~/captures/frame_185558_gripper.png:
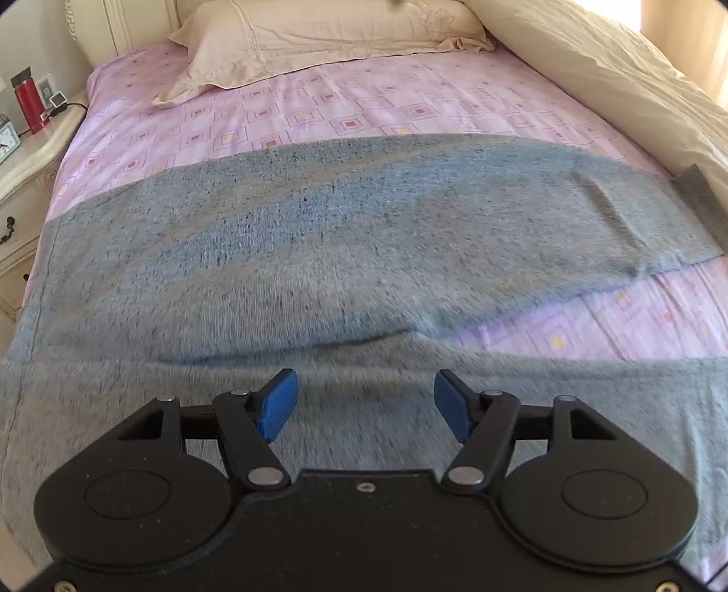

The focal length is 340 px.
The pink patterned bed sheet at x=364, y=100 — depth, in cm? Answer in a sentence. The pink patterned bed sheet at x=364, y=100 lies at roughly 34.7 centimeters from the camera.
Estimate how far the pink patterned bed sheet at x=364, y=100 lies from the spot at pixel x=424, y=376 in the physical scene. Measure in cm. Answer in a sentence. The actual distance between the spot at pixel x=424, y=376 and the pink patterned bed sheet at x=364, y=100 is close to 32.5 centimeters.
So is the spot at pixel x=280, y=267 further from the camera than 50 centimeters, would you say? nope
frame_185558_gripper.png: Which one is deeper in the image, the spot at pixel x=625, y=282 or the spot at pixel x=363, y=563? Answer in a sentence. Of the spot at pixel x=363, y=563 and the spot at pixel x=625, y=282, the one with the larger depth is the spot at pixel x=625, y=282.
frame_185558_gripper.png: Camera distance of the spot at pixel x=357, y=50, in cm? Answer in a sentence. The scene depth at the spot at pixel x=357, y=50 is 45.8 centimeters.
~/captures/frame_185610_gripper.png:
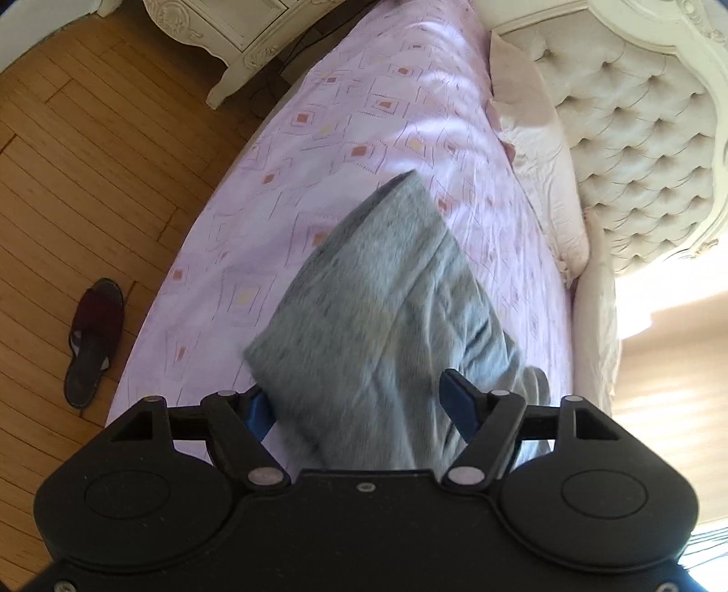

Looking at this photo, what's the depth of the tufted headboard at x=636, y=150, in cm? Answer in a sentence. The scene depth at the tufted headboard at x=636, y=150 is 74.5 centimeters.
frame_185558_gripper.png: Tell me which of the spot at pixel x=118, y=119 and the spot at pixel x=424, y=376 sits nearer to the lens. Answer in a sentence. For the spot at pixel x=118, y=119 versus the spot at pixel x=424, y=376, closer to the camera is the spot at pixel x=424, y=376.
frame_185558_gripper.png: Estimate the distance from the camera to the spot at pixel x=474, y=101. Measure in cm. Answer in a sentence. The estimated depth of the spot at pixel x=474, y=101 from the camera is 36.1 centimeters.
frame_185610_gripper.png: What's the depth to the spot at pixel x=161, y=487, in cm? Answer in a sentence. The z-distance from the camera to the spot at pixel x=161, y=487 is 5.1 centimeters.
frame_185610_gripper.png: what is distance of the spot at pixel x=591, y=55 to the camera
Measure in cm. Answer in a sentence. The photo places the spot at pixel x=591, y=55 at a depth of 55.9 centimeters.
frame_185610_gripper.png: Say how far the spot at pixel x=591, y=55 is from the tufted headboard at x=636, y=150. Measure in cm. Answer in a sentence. The real-world distance between the spot at pixel x=591, y=55 and the tufted headboard at x=636, y=150 is approximately 36.3 centimeters.
